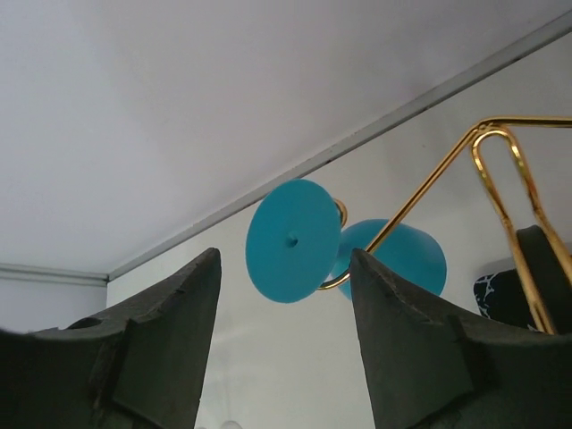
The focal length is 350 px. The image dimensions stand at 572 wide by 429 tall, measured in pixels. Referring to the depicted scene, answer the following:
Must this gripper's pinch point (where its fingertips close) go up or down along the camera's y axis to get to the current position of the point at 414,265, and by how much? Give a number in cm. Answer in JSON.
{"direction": "down", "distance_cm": 2.3}

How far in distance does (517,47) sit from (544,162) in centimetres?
16.0

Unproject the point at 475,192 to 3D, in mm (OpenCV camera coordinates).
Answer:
(230, -27, 429)

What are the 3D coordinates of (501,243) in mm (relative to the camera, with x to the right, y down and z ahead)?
(244, 33, 397)

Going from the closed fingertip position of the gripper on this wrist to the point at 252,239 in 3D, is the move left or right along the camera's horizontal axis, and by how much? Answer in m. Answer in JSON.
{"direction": "left", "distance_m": 0.022}

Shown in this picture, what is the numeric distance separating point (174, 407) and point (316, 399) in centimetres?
45.9

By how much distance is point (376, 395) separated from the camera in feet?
0.345

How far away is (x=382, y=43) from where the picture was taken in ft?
1.373

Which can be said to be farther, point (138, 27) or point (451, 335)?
point (138, 27)

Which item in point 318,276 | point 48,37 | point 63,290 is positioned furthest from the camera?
point 63,290

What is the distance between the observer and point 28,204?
595 mm

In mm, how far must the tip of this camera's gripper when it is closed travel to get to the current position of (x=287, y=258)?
64

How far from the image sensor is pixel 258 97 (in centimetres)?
46.5

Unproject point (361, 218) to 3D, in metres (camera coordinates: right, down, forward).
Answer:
(0.107, 0.006, 0.516)

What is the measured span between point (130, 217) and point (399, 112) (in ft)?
1.779

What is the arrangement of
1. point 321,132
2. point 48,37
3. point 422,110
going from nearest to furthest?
point 48,37 < point 422,110 < point 321,132

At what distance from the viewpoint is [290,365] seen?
1.733 feet

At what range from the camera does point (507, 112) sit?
1.408 ft

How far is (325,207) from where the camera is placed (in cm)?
20.1

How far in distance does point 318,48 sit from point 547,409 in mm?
429

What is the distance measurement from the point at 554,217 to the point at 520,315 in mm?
112

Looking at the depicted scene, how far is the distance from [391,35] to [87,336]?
45.0 cm

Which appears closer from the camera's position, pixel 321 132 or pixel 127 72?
pixel 127 72

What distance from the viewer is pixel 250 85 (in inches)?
17.44

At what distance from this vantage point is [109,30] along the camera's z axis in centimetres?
34.5

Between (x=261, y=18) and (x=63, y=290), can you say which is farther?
(x=63, y=290)

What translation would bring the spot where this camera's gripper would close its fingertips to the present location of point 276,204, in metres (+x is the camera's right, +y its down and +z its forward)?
(-0.006, -0.023, 0.077)
